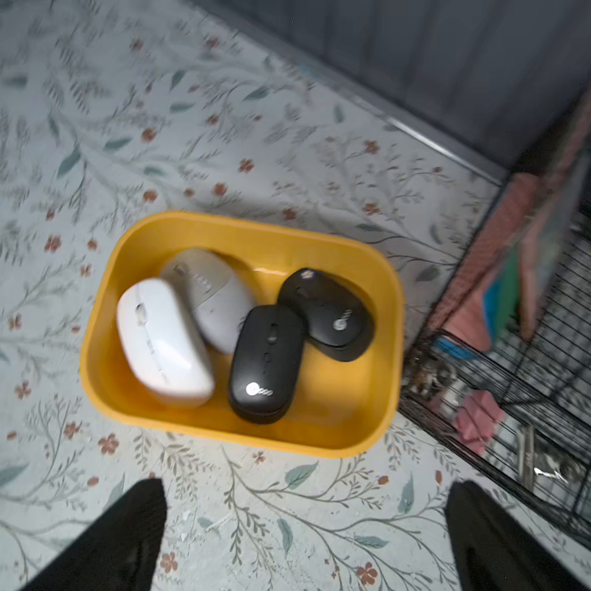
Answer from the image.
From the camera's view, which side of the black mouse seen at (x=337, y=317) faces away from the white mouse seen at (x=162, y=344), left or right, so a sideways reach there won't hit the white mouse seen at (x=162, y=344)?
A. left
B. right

B

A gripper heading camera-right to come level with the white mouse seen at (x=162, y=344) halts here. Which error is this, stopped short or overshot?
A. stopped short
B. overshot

B

